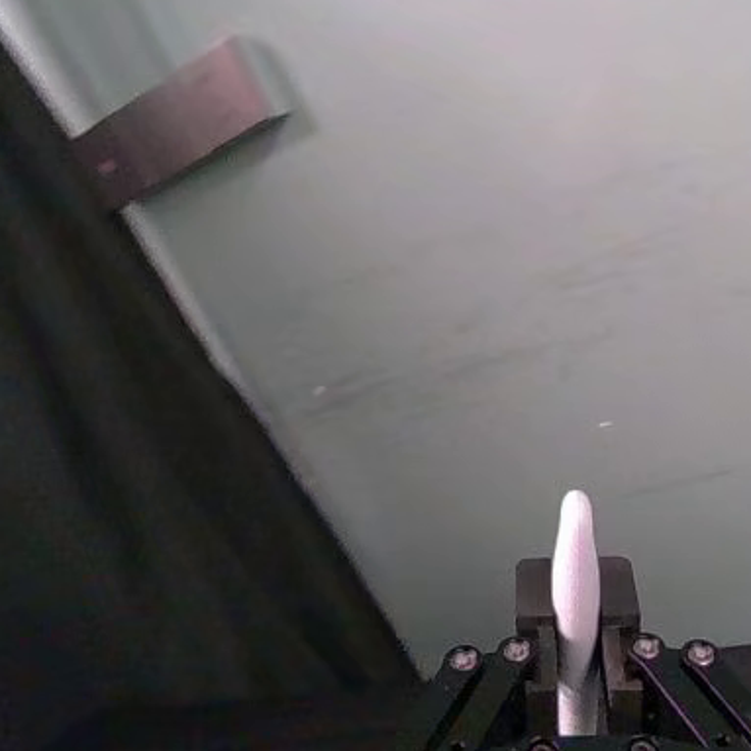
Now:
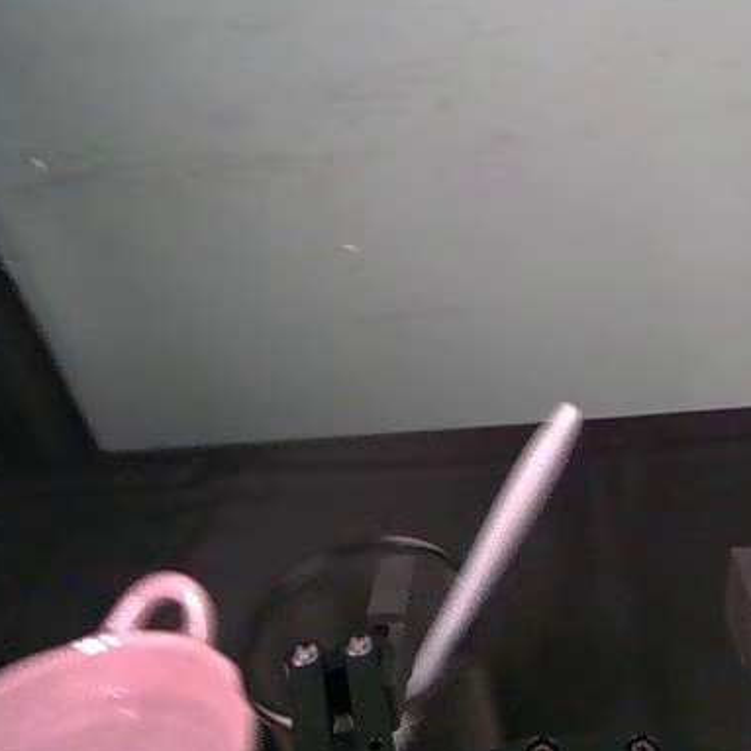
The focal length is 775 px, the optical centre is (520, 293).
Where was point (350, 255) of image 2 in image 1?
[606, 431]
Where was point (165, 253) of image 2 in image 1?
[434, 453]
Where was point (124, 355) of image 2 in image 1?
[411, 550]
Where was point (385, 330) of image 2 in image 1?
[654, 499]
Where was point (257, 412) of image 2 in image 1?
hidden
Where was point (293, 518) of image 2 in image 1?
out of view
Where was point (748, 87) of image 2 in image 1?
out of view
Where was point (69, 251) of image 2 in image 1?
[353, 462]
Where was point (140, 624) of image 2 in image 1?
out of view
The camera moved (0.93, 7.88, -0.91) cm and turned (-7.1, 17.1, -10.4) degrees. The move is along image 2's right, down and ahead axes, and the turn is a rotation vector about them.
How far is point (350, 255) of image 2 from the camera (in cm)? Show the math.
Same point in image 1: (606, 431)
Lens distortion: small
Corrected for the turn = (606, 431) rotated by (7.1, -17.1, 10.4) degrees = (356, 327)
Disparity in y = 327 - 255 = 72 px
Pixels from centre = 327 - 293 = 34 px
Depth = (focal length * move down - pixels from centre * move ahead) / disparity = (775 * 7.88 - 34 * (-0.91)) / 72 = (6107 - (-30.94)) / 72 = 6137.94 / 72 = 85.2 cm
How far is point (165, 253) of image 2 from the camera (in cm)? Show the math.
Same point in image 1: (434, 453)
Lens distortion: small
Corrected for the turn = (434, 453) rotated by (7.1, -17.1, 10.4) degrees = (167, 323)
Disparity in y = 323 - 253 = 70 px
Pixels from centre = 323 - 293 = 30 px
Depth = (focal length * move down - pixels from centre * move ahead) / disparity = (775 * 7.88 - 30 * (-0.91)) / 70 = (6107 - (-27.3)) / 70 = 6134.3 / 70 = 87.6 cm
